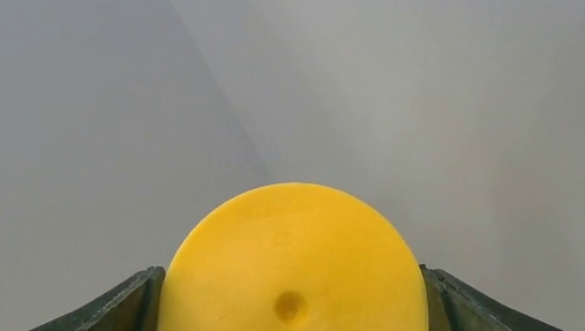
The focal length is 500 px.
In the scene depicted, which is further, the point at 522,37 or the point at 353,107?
the point at 353,107

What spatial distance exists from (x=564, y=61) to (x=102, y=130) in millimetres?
459

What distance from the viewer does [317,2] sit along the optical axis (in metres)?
0.324

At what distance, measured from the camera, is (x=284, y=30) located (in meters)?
0.382

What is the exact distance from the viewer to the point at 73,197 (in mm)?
541

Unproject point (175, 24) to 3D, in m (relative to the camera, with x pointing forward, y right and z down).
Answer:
(0.552, -0.128, -0.154)

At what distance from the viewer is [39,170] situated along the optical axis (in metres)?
0.516

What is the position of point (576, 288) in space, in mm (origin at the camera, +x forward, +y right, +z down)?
(293, 169, 74)

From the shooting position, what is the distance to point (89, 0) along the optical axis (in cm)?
49.9

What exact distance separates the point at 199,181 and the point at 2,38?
0.259 metres

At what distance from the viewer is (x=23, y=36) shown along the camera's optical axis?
0.475 m

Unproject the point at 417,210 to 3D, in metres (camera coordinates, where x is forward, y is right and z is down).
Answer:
(0.390, 0.097, 0.035)

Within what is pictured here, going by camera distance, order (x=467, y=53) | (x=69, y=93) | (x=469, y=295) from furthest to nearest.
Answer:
1. (x=69, y=93)
2. (x=467, y=53)
3. (x=469, y=295)

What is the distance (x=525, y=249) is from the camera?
12.19 inches

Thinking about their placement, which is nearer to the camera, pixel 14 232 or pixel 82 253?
pixel 14 232

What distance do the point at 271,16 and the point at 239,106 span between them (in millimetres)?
201

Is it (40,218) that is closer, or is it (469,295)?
(469,295)

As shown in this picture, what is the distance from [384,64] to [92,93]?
342 mm

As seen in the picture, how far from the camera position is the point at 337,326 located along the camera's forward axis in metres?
0.121

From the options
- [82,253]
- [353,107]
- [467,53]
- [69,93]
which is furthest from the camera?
[82,253]

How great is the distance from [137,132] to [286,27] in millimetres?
257

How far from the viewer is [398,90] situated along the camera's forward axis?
1.029 feet

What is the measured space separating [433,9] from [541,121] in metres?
0.076
